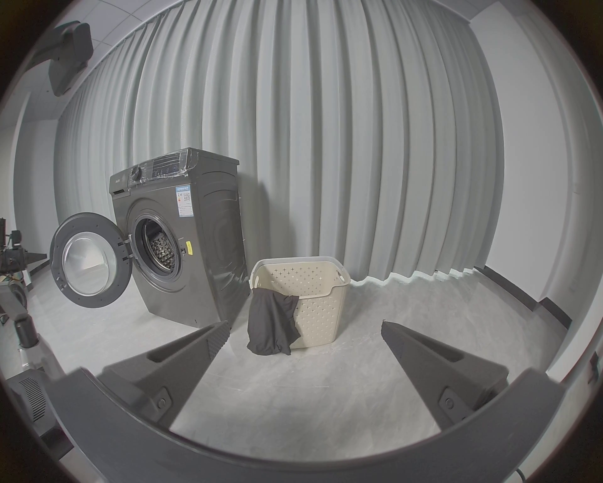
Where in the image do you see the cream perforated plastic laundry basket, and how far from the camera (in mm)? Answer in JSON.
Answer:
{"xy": [317, 286], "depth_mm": 832}

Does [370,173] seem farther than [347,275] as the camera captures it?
Yes

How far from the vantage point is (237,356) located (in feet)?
1.989

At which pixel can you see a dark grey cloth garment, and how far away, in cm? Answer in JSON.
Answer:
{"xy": [272, 321], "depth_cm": 53.2}

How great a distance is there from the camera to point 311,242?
1.084m

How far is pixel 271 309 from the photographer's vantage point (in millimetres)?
527

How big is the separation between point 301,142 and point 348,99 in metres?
0.406

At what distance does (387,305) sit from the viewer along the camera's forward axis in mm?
921

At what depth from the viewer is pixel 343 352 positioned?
25.13 inches

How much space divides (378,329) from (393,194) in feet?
2.676

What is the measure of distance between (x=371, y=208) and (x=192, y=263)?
1.022m

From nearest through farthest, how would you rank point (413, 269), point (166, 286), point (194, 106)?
point (166, 286) → point (194, 106) → point (413, 269)

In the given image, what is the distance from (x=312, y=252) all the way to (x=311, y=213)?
0.271 meters

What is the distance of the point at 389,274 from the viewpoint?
1158mm

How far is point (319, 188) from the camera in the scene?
100.2 centimetres

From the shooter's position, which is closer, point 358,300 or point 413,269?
point 358,300

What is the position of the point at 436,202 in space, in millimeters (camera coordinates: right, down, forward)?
(966, -276, 957)

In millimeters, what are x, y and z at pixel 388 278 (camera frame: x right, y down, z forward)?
(700, 307, 1209)

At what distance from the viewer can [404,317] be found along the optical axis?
80.3 cm
